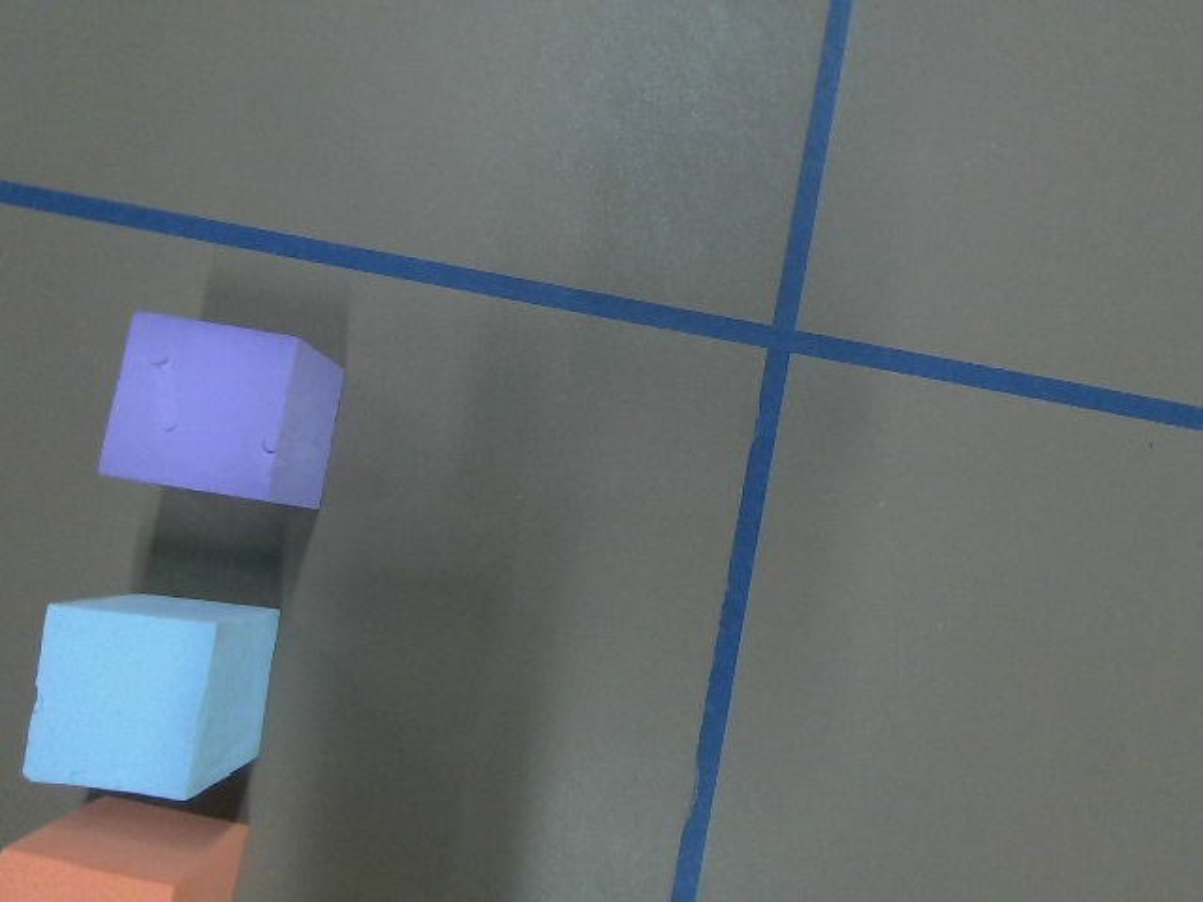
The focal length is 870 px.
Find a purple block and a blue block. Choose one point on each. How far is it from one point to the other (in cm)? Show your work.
Purple block: at (222, 408), depth ≈ 30.9 cm
Blue block: at (153, 681), depth ≈ 29.1 cm
Gap in the image plane ≈ 9.4 cm
Depth gap = 30.9 - 29.1 = 1.8 cm
Distance = sqrt(gap in the image plane^2 + depth gap^2) = sqrt(9.4^2 + 1.8^2) = 9.6 cm
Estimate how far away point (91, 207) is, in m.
0.378
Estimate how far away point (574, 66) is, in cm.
38.8
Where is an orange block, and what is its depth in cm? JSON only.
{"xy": [119, 850], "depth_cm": 30.6}
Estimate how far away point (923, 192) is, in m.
0.383
